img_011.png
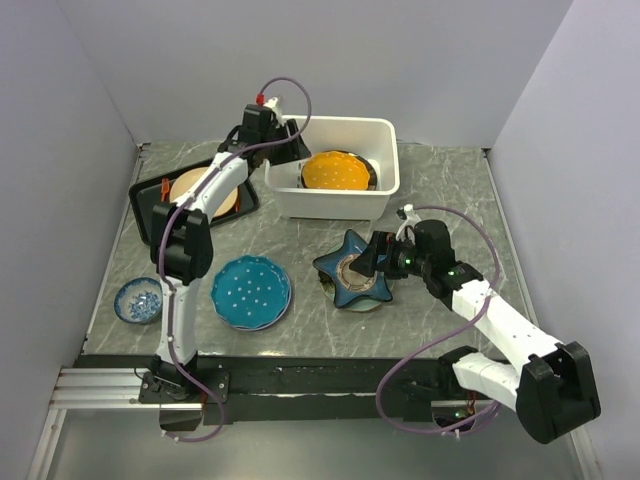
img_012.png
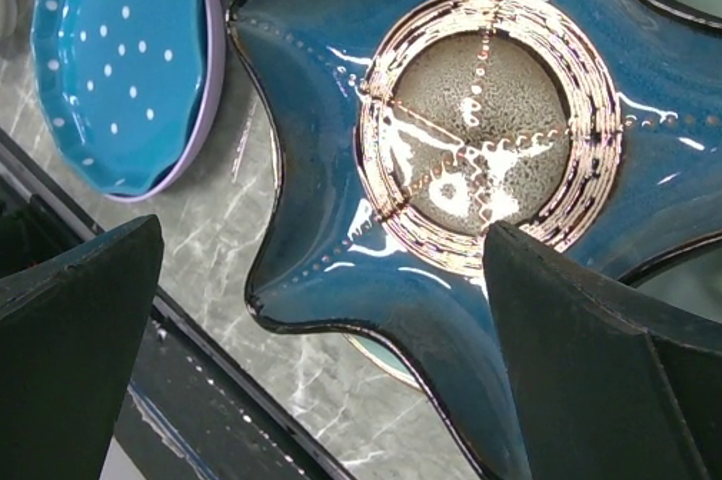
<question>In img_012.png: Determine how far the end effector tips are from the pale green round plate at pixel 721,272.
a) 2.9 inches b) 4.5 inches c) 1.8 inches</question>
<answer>b</answer>
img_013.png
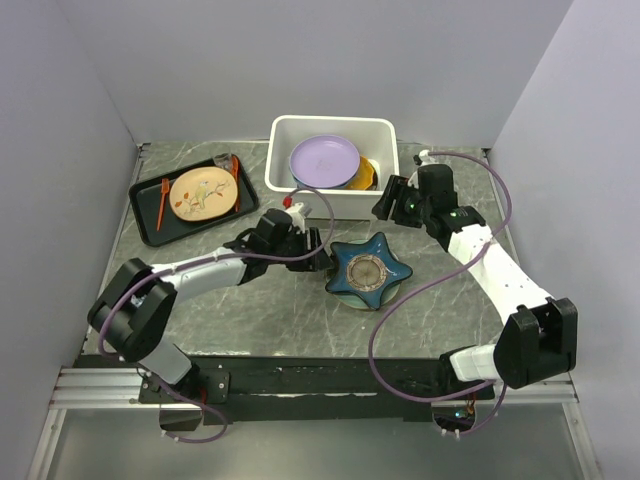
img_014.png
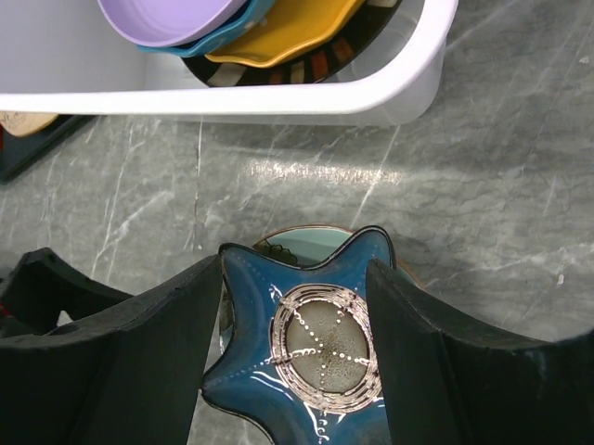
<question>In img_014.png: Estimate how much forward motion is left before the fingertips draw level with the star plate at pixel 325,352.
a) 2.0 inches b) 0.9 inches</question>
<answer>b</answer>
